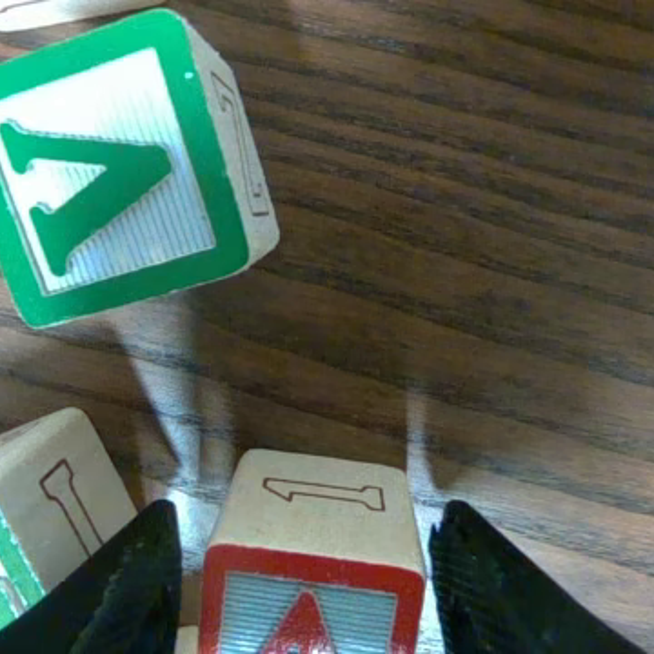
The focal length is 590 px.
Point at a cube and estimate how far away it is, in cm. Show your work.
Location: (102, 137)
Endpoints: (69, 41), (159, 294)
Apparent span = √((159 − 69)² + (294 − 41)²) = 269 px
Actual span ≈ 2.9 cm
Distance from the camera = focal length × actual span ÷ apparent span = 590 × 2.9 ÷ 269 = 6.4 cm
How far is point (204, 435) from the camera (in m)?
0.11
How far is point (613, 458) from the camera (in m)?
0.10
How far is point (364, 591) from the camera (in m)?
0.07
